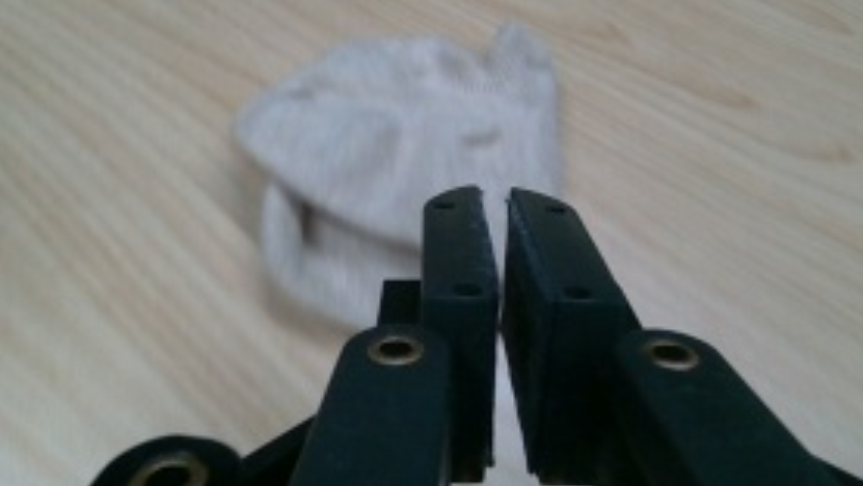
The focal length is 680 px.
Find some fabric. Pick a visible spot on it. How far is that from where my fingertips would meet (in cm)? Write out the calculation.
Where the fingertips would meet: pixel (491, 263), depth ~ 11.2 cm
Fabric: pixel (409, 119), depth ~ 18.3 cm
Forward = object depth - fingertip depth = 18.3 - 11.2 = 7.1 cm
Right of the fingertips ~ -1.6 cm
Down from the fingertips ~ -3.4 cm
Distance = sqrt(forward**2 + right**2 + down**2) = sqrt(7.1**2 + (-1.6)**2 + (-3.4)**2) = 8.0 cm
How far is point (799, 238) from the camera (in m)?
0.189
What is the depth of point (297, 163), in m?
0.172
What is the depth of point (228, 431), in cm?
15.4
